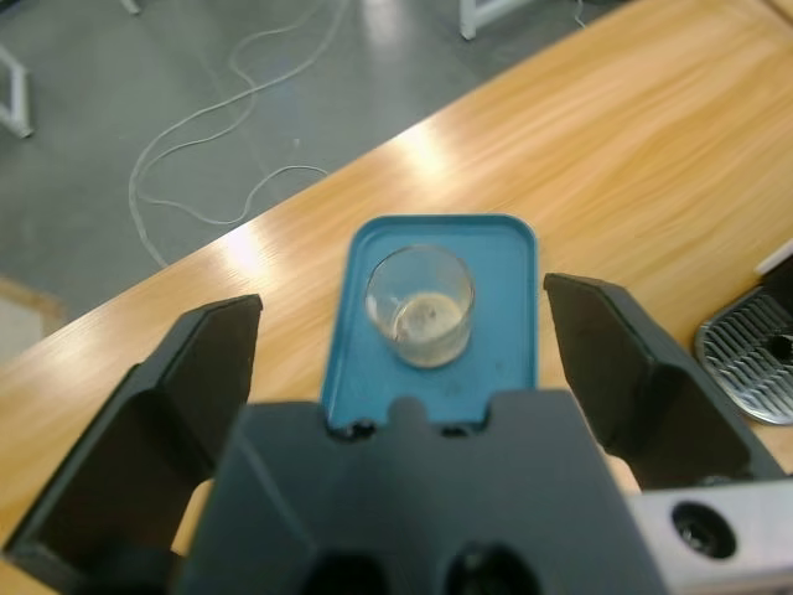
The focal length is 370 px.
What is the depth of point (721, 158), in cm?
32.1
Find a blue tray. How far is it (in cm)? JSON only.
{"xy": [367, 377], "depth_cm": 30.8}
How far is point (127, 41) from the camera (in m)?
2.05
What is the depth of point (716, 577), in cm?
4.0
